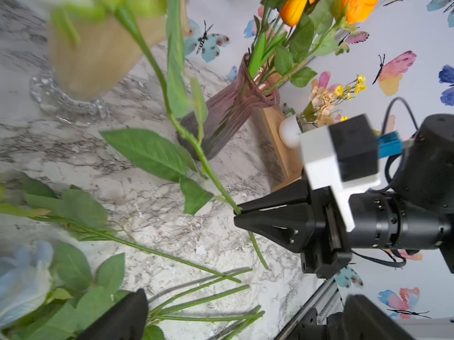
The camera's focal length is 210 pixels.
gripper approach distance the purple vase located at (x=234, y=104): 0.330 meters
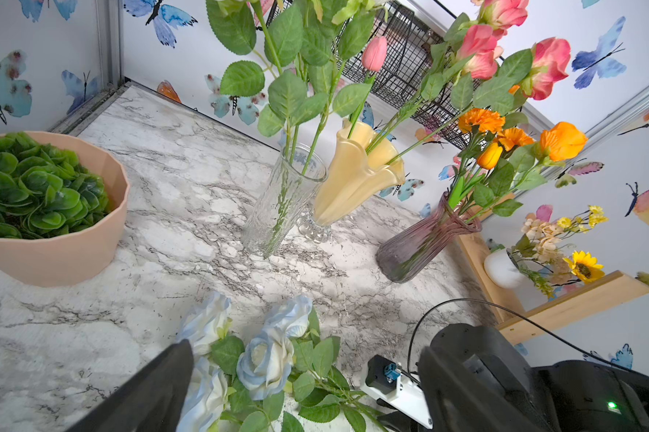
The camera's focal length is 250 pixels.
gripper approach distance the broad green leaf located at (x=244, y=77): 0.232 meters
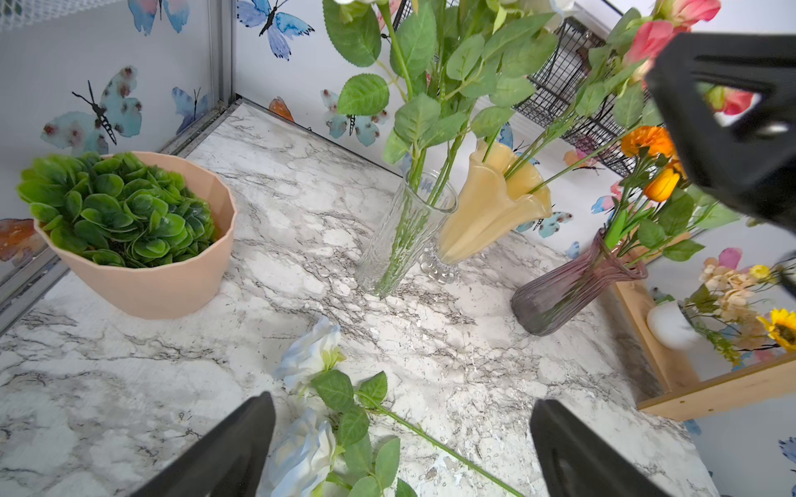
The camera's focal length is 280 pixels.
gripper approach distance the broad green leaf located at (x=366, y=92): 0.229 meters
